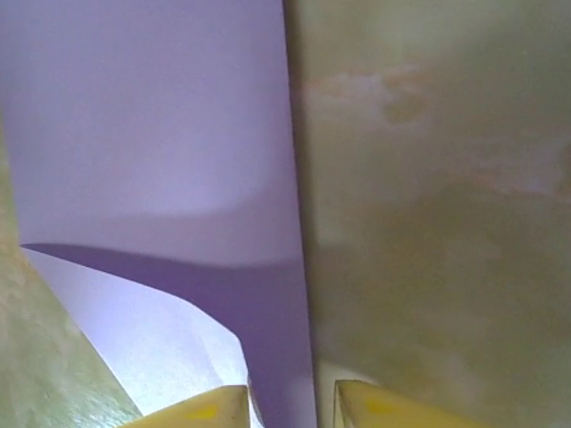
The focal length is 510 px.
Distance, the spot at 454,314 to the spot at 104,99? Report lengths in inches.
Close to 3.6 inches.

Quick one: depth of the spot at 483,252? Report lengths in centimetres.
8.4 centimetres or so.

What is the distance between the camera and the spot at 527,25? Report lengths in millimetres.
Its depth is about 73 millimetres.

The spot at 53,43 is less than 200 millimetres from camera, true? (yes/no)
yes

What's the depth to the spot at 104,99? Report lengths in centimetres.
12.0 centimetres from the camera.

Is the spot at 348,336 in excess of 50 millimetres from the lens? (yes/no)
yes

